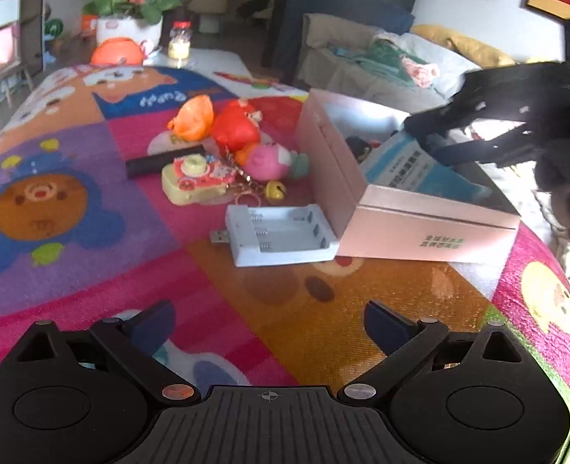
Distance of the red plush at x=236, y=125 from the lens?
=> 10.6 in
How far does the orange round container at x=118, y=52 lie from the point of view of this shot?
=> 24.2 in
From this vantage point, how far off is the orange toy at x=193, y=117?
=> 11.7 in
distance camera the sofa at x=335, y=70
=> 53.3 in
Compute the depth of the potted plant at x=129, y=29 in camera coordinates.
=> 30.3 in
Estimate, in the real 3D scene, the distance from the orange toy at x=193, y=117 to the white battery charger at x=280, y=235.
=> 6.7 in
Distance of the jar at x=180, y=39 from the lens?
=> 36.2 in
